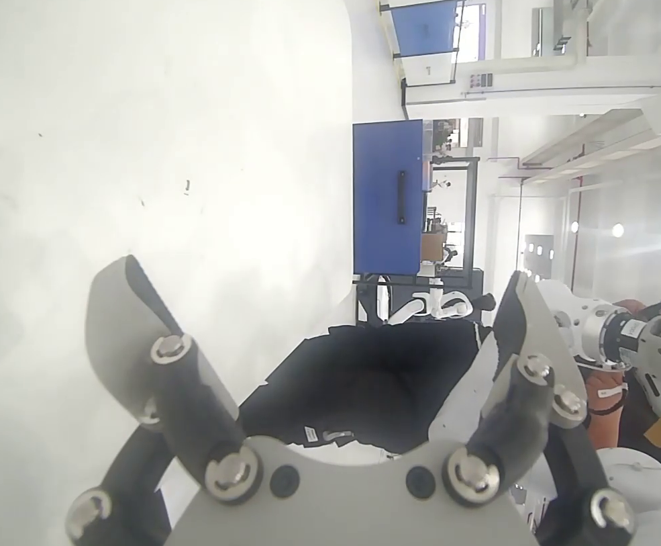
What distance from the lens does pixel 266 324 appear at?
0.373 metres

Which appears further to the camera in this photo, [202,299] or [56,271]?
[202,299]

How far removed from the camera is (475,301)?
3492 mm

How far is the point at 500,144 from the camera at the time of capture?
6487 mm

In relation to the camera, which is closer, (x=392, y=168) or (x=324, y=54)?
(x=324, y=54)

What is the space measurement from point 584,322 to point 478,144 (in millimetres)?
7336

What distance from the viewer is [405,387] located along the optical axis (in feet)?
2.639

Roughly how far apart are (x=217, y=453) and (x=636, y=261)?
24.604 ft

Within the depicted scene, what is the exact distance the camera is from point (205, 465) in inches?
2.63

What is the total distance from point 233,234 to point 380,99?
15.778 feet

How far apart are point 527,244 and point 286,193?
7887 mm

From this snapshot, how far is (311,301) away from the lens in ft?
1.668

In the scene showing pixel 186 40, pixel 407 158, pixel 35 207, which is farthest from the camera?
pixel 407 158

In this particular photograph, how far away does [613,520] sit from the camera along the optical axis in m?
0.060

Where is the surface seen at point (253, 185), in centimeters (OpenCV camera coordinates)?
(-7.8, -9.0, 33.2)

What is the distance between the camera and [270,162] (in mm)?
365

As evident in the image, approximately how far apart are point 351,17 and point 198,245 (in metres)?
3.633

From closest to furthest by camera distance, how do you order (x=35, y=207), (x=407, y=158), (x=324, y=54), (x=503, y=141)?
(x=35, y=207) < (x=324, y=54) < (x=407, y=158) < (x=503, y=141)

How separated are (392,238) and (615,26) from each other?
696.0 cm

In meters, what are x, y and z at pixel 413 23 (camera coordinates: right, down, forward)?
(1.156, -3.502, 4.187)

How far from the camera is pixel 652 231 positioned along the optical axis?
15.935 feet

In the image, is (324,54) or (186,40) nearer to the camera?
(186,40)

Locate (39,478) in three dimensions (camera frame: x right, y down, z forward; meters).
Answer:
(-0.140, 0.098, 0.155)
